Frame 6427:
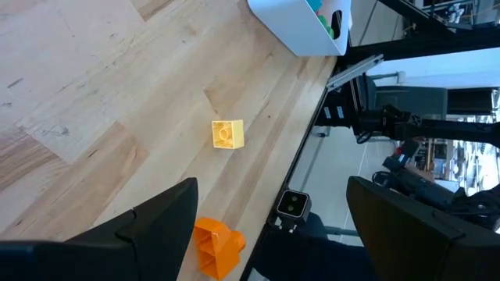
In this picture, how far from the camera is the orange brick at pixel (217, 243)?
Approximately 27.1 cm.

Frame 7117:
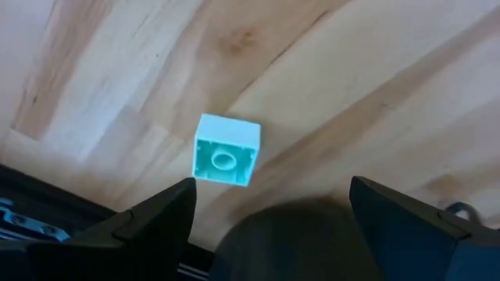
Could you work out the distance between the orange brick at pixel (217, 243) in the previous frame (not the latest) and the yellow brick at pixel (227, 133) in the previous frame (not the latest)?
Roughly 12.1 cm.

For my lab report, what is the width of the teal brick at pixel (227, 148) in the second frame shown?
Approximately 3.2 cm.

